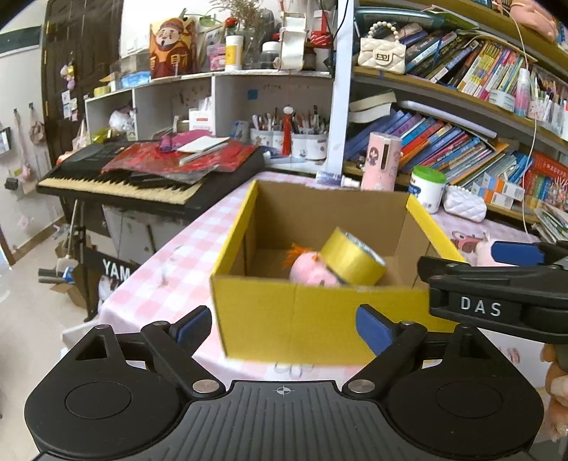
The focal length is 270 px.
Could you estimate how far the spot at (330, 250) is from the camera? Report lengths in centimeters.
33.0 cm, roughly.
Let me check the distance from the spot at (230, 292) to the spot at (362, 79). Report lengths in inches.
I'd say 29.1 in.
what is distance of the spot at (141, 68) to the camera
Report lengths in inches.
The spot at (141, 68) sits about 32.9 in away.
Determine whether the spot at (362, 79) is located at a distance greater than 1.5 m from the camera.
Nope.
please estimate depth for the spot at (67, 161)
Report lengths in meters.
Around 0.801 m.
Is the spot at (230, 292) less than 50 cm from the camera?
Yep.
